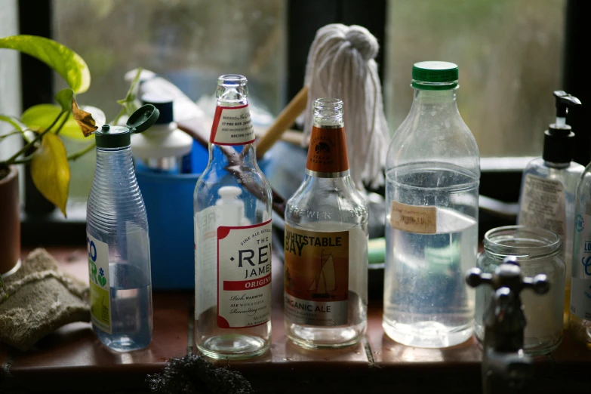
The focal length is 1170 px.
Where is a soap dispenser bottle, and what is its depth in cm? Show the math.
Position in the image: (553, 186)
Edges: (558, 90), (564, 321)
Size in the image = √((564 − 558)² + (321 − 90)²) = 231 px
Real size ≈ 21.5 cm
Depth = focal length × real size ÷ size in the image = 1170 × 21.5 ÷ 231 = 108.9 cm
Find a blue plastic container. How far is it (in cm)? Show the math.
Position in the image: (171, 224)
Edges: (171, 289), (198, 146)
Size in the image = √((198 − 171)² + (289 − 146)²) = 146 px
Real size ≈ 14.1 cm
Depth = focal length × real size ÷ size in the image = 1170 × 14.1 ÷ 146 = 113.0 cm
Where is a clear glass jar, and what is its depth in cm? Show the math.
Position in the image: (530, 263)
Edges: (514, 226), (546, 352)
Size in the image = √((546 − 514)² + (352 − 226)²) = 130 px
Real size ≈ 11.6 cm
Depth = focal length × real size ÷ size in the image = 1170 × 11.6 ÷ 130 = 104.4 cm
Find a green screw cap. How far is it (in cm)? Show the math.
Position in the image: (126, 132)
Edges: (96, 146), (158, 110)
Size in the image = √((158 − 96)² + (146 − 110)²) = 72 px
Real size ≈ 6.0 cm
Depth = focal length × real size ÷ size in the image = 1170 × 6.0 ÷ 72 = 97.5 cm
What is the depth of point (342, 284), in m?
1.029
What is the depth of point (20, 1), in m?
1.221
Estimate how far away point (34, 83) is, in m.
1.250
